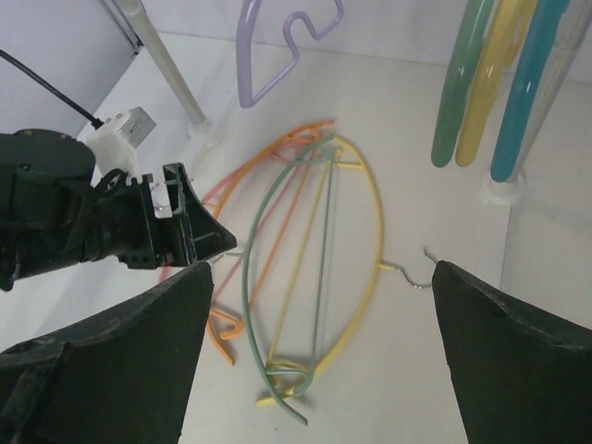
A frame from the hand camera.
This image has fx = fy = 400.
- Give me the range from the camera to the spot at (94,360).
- Approx. 3.0 in.
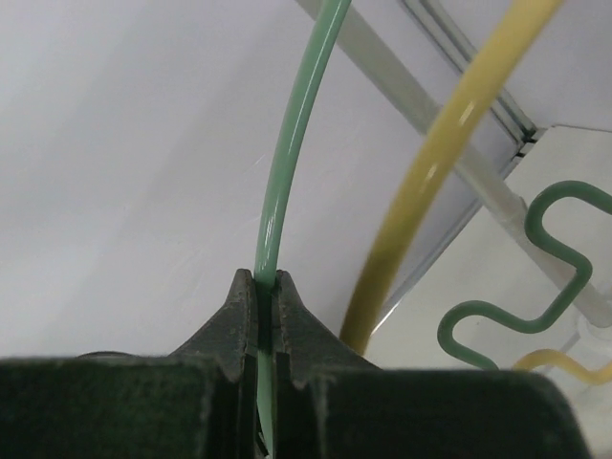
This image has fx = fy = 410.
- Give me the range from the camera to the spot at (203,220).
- Approx. 25.2 in.
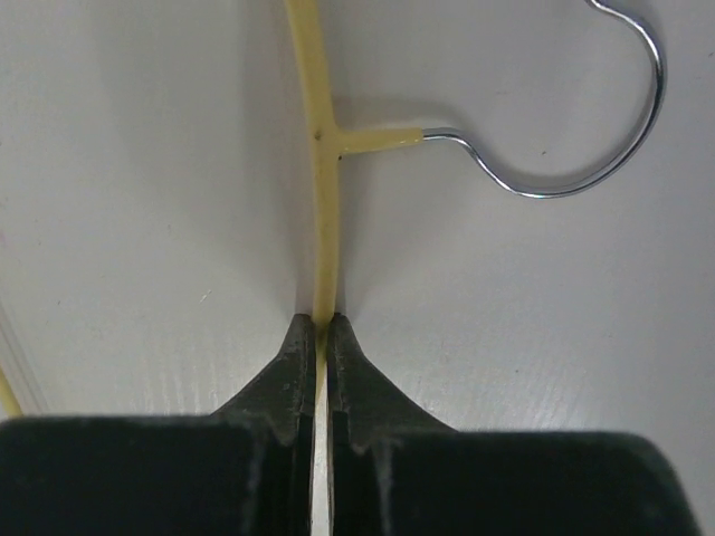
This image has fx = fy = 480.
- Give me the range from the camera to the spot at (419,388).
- Approx. 6.4 in.
